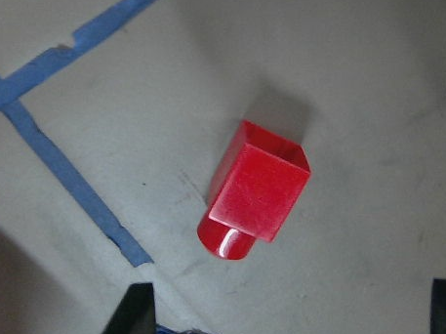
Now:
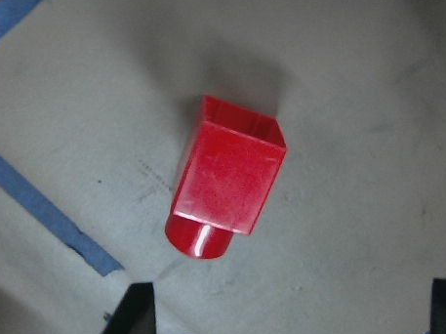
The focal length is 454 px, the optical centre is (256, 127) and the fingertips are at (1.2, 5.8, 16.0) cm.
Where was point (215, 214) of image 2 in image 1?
[244, 222]
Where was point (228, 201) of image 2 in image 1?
[257, 212]
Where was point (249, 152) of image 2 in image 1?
[279, 172]
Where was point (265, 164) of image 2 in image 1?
[292, 183]
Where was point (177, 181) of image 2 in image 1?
[213, 190]
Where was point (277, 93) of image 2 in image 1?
[304, 124]
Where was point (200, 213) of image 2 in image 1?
[232, 219]
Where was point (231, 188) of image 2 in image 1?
[261, 201]
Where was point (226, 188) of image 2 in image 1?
[257, 201]
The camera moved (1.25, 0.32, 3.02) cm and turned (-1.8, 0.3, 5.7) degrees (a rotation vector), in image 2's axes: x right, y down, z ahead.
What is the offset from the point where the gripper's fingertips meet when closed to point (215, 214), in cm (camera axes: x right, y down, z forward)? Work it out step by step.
Same point in image 1: (244, 222)
Lens distortion: small
With the camera's turn undone = (244, 222) rotated by (1.8, -0.3, -5.7) degrees = (250, 208)
Disparity in x = 250 - 215 = 35 px
Pixels from centre = 250 - 256 = -6 px
Depth = (focal length · move right - pixels from centre · move ahead) / disparity = (454 · 1.25 - (-6) · 3.02) / 35 = (567.5 - (-18.12)) / 35 = 585.62 / 35 = 16.7 cm
Right of the camera = (x - centre x) · depth / focal length = (215 - 256) · 16.7 / 454 = -1.5 cm
Down from the camera = (y - centre y) · depth / focal length = (214 - 127) · 16.7 / 454 = 3.2 cm
From the fingertips = (right, down, depth) - fingertips = (-1.5, 3.2, 16.7) - (1.2, 5.8, 16.0) = (-2.7, -2.6, 0.7) cm
Would the fingertips close on that exact spot? no
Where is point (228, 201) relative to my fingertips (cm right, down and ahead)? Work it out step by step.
Same point in image 1: (257, 212)
Lens distortion: small
With the camera's turn undone = (257, 212) rotated by (1.8, -0.3, -5.7) degrees = (262, 197)
Disparity in x = 262 - 228 = 34 px
Pixels from centre = 262 - 256 = 6 px
Depth = (focal length · move right - pixels from centre · move ahead) / disparity = (454 · 1.25 - 6 · 3.02) / 34 = (567.5 - 18.12) / 34 = 549.38 / 34 = 16.2 cm
Right of the camera = (x - centre x) · depth / focal length = (228 - 256) · 16.2 / 454 = -1.0 cm
Down from the camera = (y - centre y) · depth / focal length = (201 - 127) · 16.2 / 454 = 2.6 cm
From the fingertips = (right, down, depth) - fingertips = (-1.0, 2.6, 16.2) - (1.2, 5.8, 16.0) = (-2.2, -3.2, 0.2) cm
Would the fingertips close on that exact spot? no
